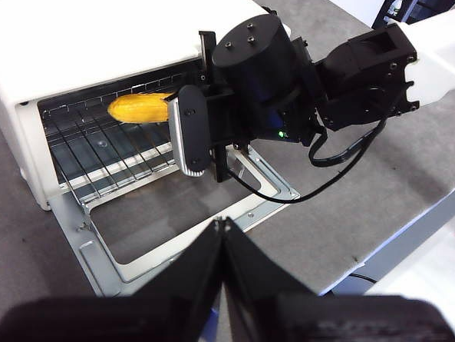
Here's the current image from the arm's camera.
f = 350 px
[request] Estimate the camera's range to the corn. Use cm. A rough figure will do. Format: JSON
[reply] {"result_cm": 34}
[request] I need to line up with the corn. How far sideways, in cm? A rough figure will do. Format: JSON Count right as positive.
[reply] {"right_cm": -9}
